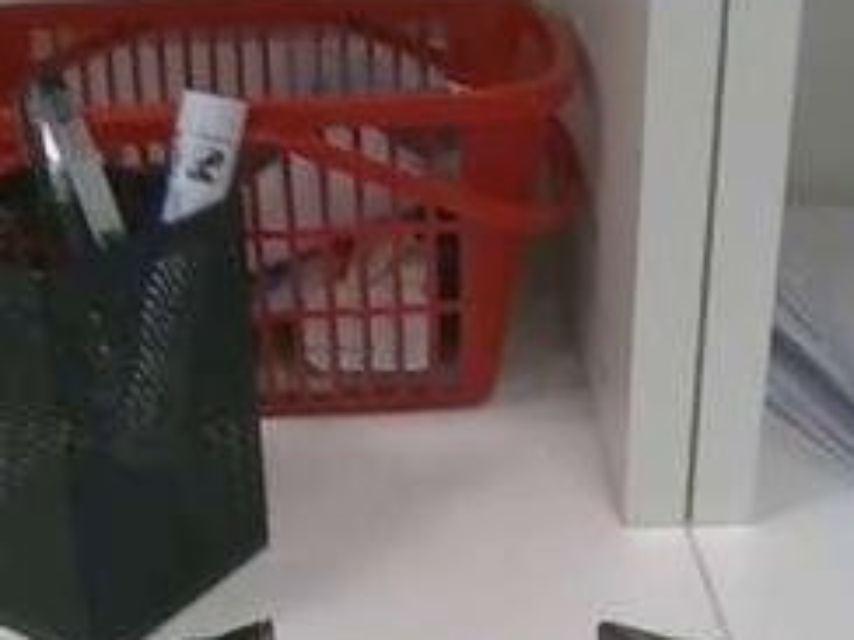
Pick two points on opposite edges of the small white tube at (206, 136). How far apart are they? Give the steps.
True size ≈ 3.0 cm
Edge pixels: (195, 212), (213, 95)
Size in pixels = √((213 − 195)² + (212 − 95)²) = 118 px
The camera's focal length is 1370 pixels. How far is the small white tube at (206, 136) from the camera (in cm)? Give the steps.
Distance = focal length × true size ÷ size in pixels = 1370 × 3.0 ÷ 118 = 34.8 cm
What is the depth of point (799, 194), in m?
0.607
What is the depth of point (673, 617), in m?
0.364
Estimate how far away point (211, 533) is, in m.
0.377
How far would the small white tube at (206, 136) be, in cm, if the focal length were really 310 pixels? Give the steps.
Distance = focal length × true size ÷ size in pixels = 310 × 3.0 ÷ 118 = 7.9 cm
